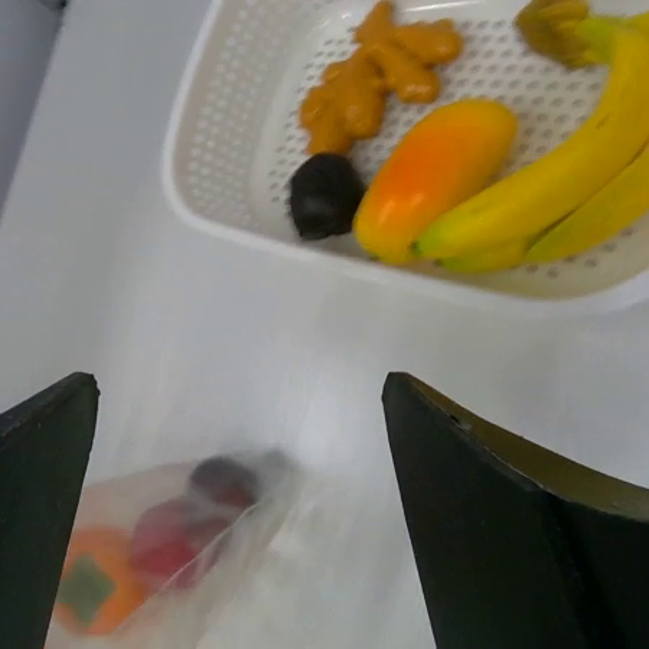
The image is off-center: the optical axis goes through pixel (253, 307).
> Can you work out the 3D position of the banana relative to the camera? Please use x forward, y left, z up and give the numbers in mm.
(270, -168, 72)
